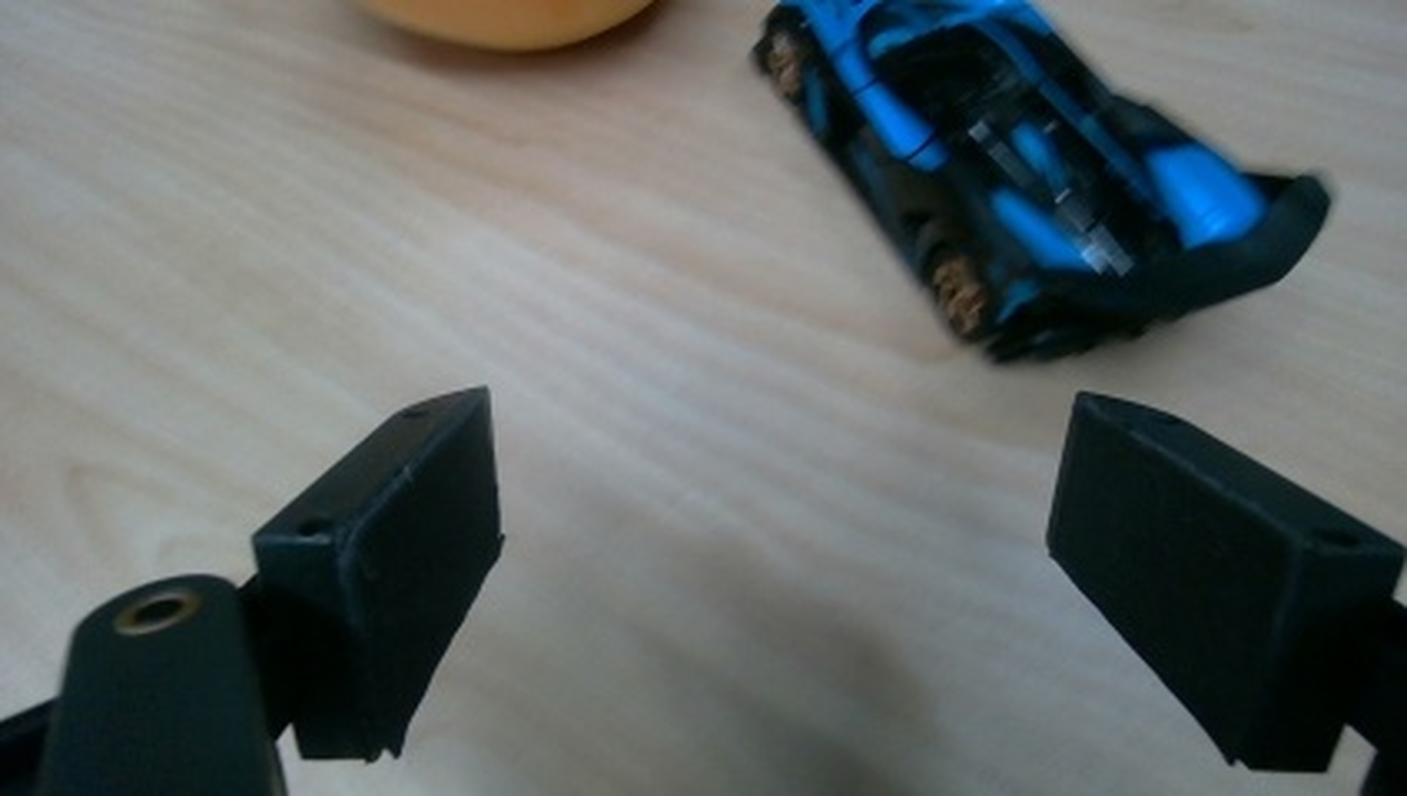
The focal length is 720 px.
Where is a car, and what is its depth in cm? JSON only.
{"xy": [1076, 223], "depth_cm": 14.8}
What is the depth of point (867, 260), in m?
0.18
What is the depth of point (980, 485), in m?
0.15
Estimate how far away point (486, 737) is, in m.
0.12
